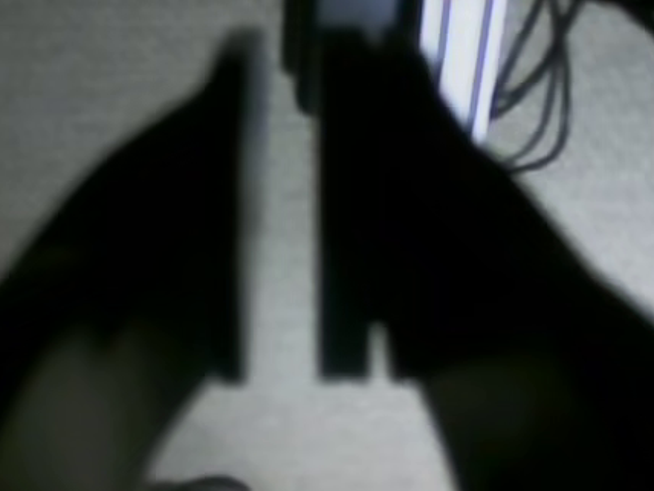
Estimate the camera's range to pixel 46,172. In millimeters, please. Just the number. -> 723
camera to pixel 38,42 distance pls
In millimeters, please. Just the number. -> 634
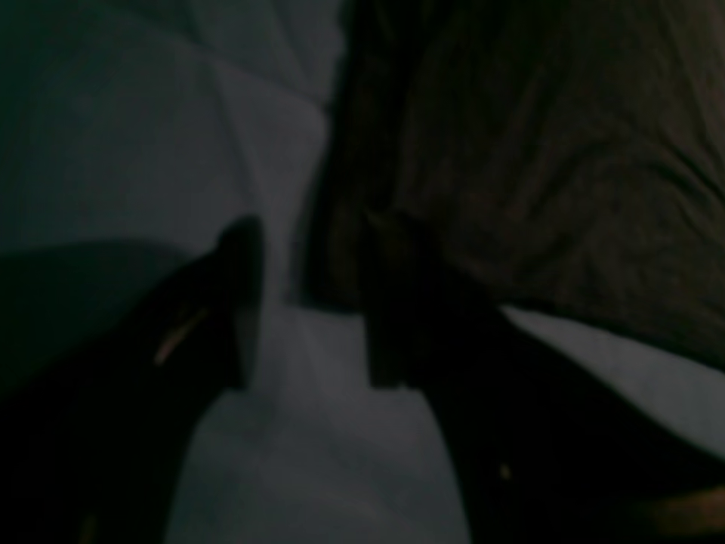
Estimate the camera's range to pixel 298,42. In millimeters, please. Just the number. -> 142
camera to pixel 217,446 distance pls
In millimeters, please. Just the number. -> 119
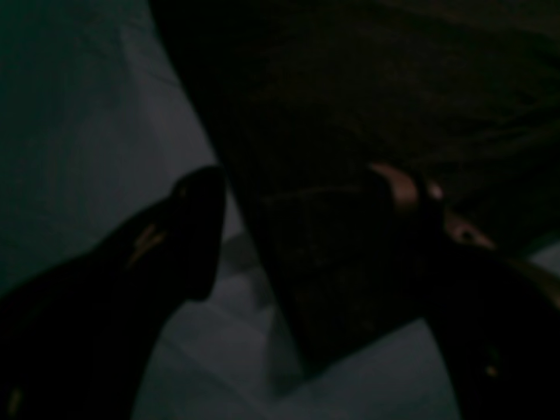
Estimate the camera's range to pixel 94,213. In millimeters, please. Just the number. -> 236
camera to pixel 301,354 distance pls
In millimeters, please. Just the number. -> 202
